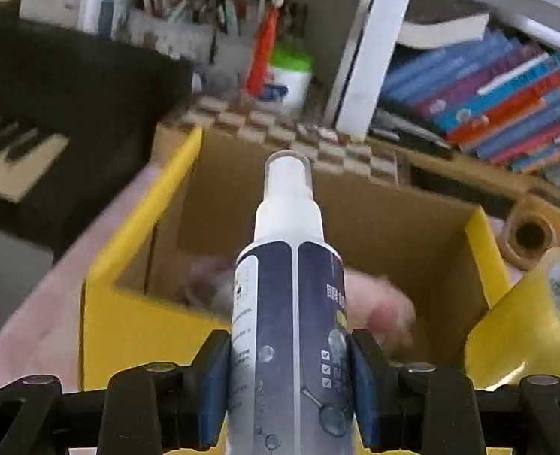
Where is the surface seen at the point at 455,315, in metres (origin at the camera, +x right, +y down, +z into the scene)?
(0.129, 0.066, 0.399)

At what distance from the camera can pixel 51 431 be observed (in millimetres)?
82

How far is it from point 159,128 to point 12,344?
0.305 m

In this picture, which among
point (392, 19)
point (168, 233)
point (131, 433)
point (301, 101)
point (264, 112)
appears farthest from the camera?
point (301, 101)

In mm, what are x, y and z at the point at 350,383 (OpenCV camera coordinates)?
(16, 36, 124)

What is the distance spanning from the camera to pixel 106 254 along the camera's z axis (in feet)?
0.866

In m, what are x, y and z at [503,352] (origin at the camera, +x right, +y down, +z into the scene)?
(0.070, 0.040, 0.164)

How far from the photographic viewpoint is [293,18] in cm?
83.6

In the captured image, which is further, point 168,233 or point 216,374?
point 168,233

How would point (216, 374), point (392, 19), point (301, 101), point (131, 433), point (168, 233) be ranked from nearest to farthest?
point (131, 433) → point (216, 374) → point (168, 233) → point (392, 19) → point (301, 101)

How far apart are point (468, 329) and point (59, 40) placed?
60.9 cm

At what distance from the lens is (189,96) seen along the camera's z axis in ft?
2.204

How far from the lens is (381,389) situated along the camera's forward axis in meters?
0.101

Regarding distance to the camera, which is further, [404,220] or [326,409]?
[404,220]

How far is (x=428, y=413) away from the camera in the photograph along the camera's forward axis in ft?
0.272

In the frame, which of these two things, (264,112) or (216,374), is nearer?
(216,374)

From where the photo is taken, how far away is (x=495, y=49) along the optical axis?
69.2 cm

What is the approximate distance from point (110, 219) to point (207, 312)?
0.510 feet

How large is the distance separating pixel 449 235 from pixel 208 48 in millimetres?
533

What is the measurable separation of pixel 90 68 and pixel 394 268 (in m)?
0.439

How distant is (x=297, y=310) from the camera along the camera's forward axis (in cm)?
13.4

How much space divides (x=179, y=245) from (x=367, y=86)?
13.03 inches

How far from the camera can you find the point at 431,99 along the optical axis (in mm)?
736
